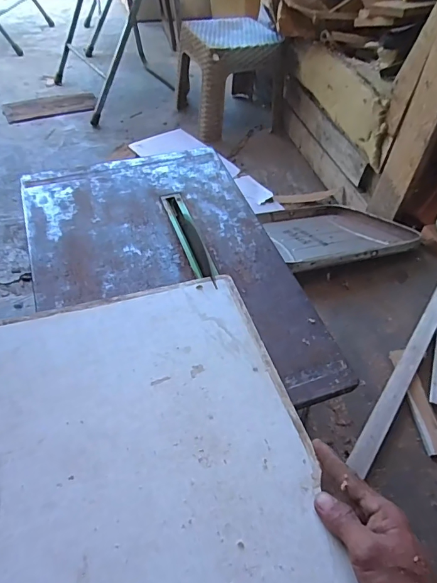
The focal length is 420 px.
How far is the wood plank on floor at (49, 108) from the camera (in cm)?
158.7
